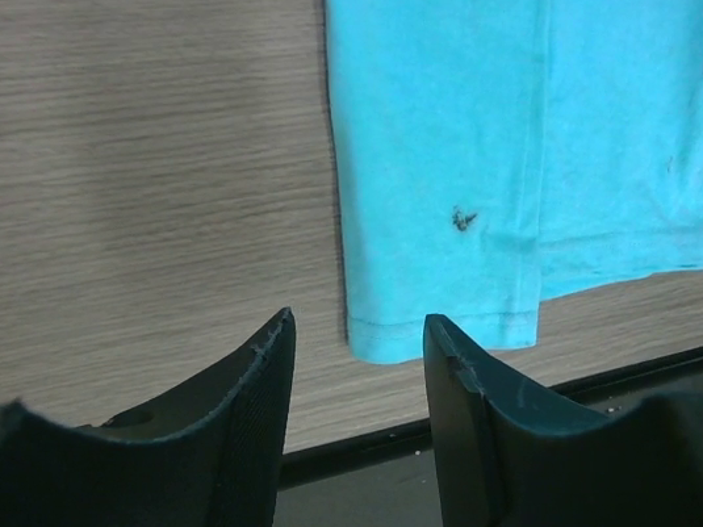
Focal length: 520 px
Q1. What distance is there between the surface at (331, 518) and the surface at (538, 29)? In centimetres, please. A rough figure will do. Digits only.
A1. 26

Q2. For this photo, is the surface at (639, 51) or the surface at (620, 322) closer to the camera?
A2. surface at (639, 51)

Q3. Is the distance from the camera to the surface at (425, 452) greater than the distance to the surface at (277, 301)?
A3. Yep.

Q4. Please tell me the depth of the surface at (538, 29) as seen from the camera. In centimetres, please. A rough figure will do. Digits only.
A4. 23

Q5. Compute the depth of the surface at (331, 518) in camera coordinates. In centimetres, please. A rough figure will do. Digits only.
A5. 27

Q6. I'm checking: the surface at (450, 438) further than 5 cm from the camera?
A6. Yep.

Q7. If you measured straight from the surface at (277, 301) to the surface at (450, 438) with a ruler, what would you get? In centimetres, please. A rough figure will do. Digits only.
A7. 14

